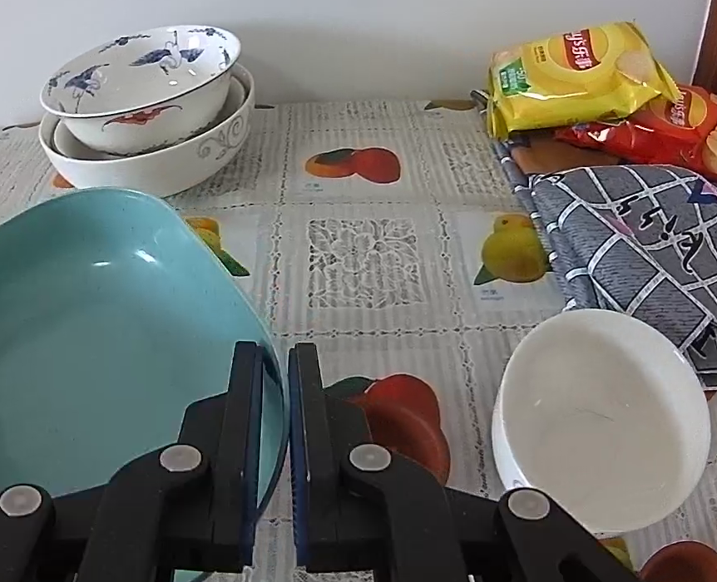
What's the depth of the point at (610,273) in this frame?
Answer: about 29.8 centimetres
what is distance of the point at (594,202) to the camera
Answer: about 34.8 centimetres
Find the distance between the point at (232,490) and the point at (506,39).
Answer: about 55.4 centimetres
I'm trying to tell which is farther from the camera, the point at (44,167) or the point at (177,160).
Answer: the point at (44,167)
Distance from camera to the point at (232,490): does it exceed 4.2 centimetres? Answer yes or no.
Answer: yes
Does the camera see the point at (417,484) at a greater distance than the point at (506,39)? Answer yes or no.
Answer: no
